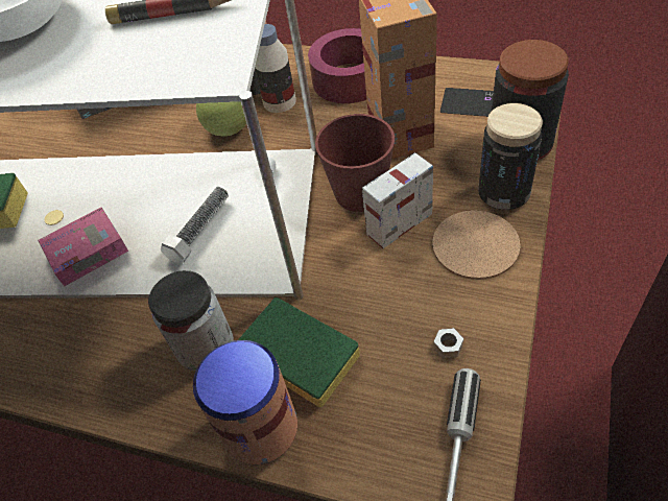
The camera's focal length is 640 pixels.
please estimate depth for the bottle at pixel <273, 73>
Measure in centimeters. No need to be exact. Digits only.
86
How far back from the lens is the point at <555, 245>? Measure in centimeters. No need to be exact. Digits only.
172
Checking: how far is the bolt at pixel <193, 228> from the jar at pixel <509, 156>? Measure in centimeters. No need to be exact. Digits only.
37
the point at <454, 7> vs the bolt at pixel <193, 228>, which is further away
point at <454, 7>
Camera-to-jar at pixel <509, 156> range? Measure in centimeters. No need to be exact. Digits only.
68
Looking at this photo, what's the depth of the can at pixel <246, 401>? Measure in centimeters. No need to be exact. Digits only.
52
